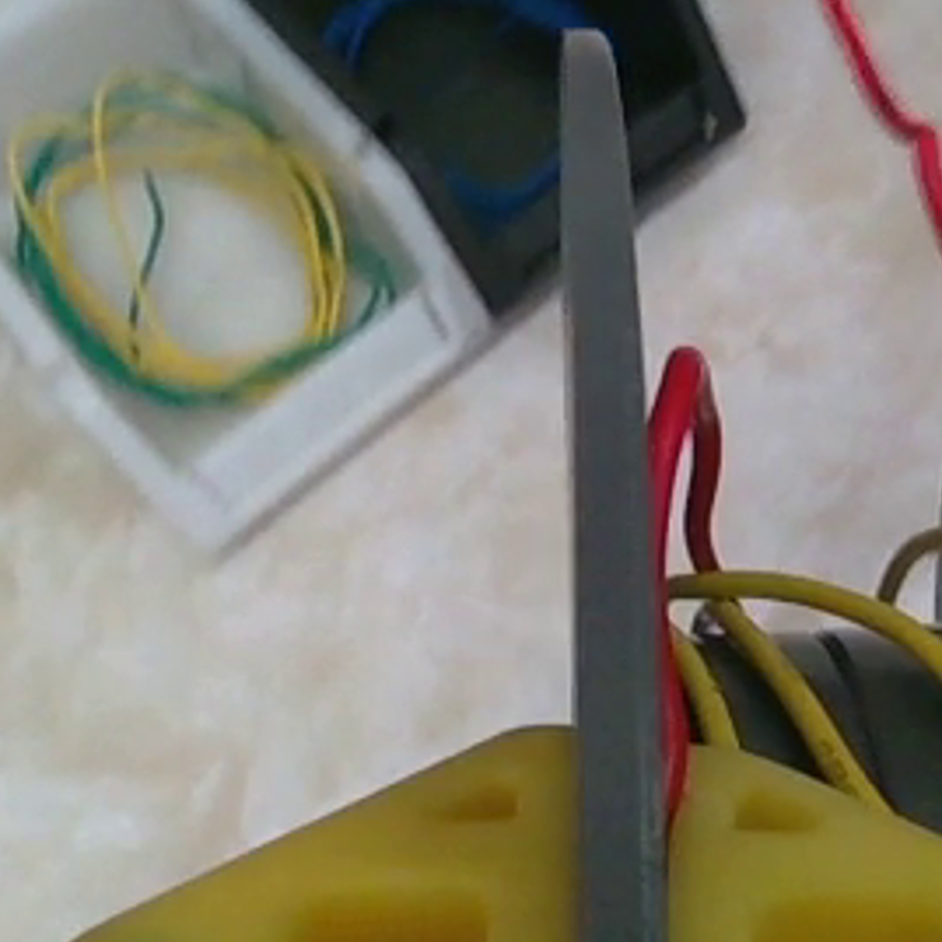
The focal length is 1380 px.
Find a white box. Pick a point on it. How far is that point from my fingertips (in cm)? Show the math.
Where the fingertips would meet: at (629, 822), depth ~ 9.4 cm
White box: at (145, 1), depth ~ 48.0 cm
Forward = object depth - fingertip depth = 48.0 - 9.4 = 38.6 cm
Right of the fingertips ~ -16.6 cm
Down from the fingertips ~ -14.5 cm
Straight-line distance = sqrt(forward**2 + right**2 + down**2) = sqrt(38.6**2 + (-16.6)**2 + (-14.5)**2) = 44.4 cm
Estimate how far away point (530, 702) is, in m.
0.448
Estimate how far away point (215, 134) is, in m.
0.509
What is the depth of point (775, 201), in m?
0.521
